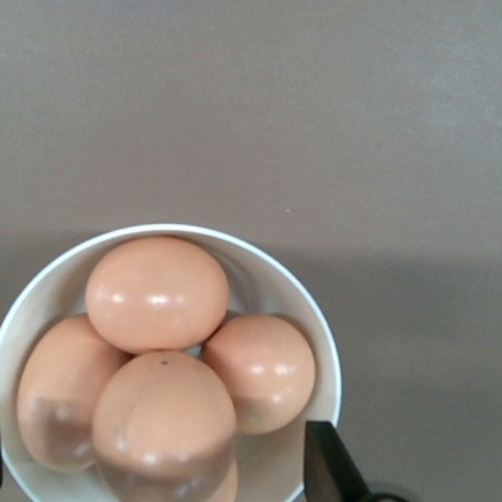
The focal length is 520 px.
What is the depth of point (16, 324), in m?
0.17
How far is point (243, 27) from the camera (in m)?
0.20
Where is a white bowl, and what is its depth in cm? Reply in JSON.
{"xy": [75, 501], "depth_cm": 18.4}
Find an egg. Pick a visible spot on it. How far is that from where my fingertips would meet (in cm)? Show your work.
Where the fingertips would meet: at (156, 431), depth ≈ 16.4 cm
Egg: at (156, 294), depth ≈ 16.7 cm
Ahead = object depth − fingertip depth = 16.7 − 16.4 = 0.3 cm
Right of the fingertips ≈ 0.0 cm
Down from the fingertips ≈ -4.3 cm
Straight-line distance = √(ahead² + right² + down²) = √(0.3² + 0.0² + (-4.3)²) = 4.3 cm
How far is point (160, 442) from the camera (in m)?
0.14
